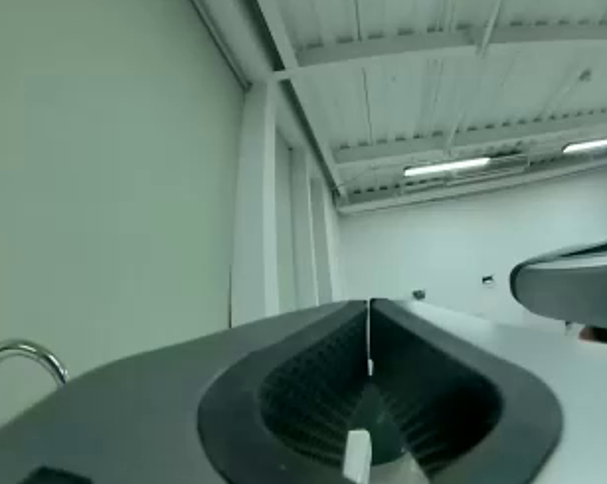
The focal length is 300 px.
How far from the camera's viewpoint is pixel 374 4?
4.617 ft

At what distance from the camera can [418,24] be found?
1527mm

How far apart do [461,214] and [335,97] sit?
2799 millimetres

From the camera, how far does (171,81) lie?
1.086 metres

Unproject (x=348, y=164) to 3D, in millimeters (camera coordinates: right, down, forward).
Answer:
(494, -854, 3223)

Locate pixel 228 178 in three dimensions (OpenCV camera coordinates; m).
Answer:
(-0.411, -0.328, 1.603)

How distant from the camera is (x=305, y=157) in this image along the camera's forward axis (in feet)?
8.592

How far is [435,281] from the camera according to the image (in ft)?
13.130

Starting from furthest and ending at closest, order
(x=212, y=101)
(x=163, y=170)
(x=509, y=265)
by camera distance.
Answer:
(x=509, y=265) > (x=212, y=101) > (x=163, y=170)

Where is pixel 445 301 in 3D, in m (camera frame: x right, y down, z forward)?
(1.943, 0.907, 3.941)

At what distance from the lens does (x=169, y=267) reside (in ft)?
3.739

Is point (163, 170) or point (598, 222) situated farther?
point (598, 222)

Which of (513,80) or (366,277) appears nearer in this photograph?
(513,80)

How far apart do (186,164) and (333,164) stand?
2.112 meters

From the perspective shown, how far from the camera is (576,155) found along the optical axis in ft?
10.854

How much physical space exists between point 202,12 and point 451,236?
13.204 ft

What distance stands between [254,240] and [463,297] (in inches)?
136.00

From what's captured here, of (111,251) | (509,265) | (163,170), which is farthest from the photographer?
(509,265)

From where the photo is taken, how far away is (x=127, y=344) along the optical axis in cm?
90.9

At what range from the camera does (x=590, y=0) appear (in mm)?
1021

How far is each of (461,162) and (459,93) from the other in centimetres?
100.1

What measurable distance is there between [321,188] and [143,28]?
2.458m
